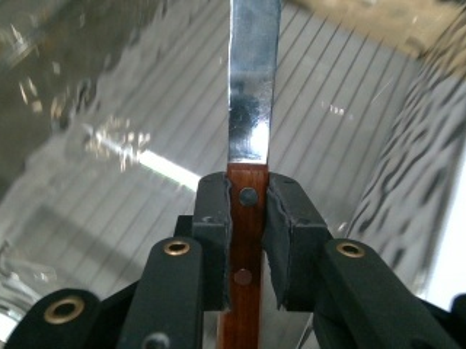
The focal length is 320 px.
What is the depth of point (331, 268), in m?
0.063
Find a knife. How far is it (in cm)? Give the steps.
Location: (251, 106)
Edge pixels: (228, 173), (267, 175)
Size in pixels = sqrt((267 - 228)**2 + (175 - 173)**2) = 39 px
Actual size ~ 1.1 cm
Depth = focal length * actual size / size in pixels = 320 * 1.1 / 39 = 9.0 cm
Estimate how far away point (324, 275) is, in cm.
6.7
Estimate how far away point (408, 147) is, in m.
0.151
